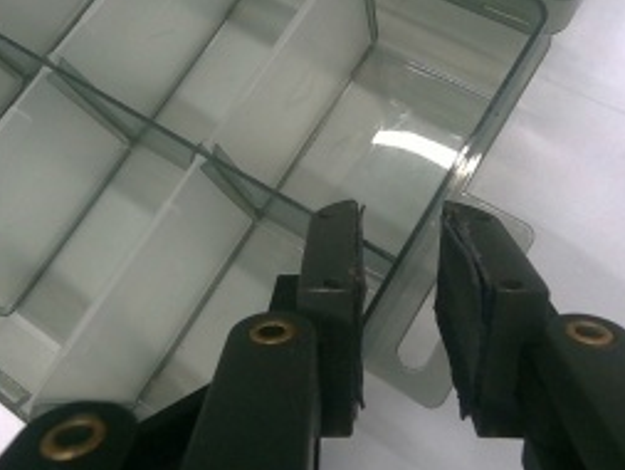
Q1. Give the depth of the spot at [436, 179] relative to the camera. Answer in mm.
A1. Close to 147 mm.

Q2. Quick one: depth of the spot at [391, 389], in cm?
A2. The depth is 13.5 cm.

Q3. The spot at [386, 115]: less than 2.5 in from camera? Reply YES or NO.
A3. NO

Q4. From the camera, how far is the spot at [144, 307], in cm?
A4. It's about 12.7 cm away.

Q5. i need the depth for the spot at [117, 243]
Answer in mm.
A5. Close to 163 mm.

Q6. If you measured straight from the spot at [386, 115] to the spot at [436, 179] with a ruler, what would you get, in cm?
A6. Straight line: 2.5 cm.

